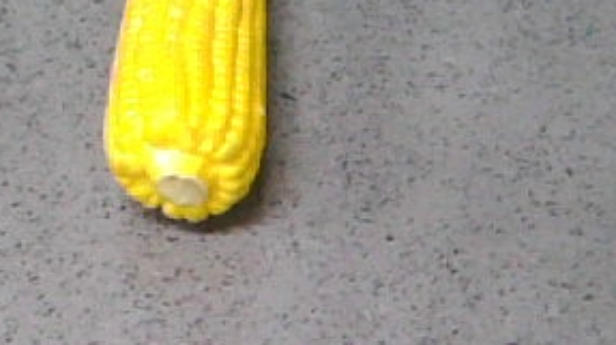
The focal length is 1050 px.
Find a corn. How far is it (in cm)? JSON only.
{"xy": [185, 97], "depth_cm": 32.5}
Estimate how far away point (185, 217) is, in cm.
34.0
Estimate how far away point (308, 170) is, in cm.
36.5
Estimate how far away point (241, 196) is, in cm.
33.6
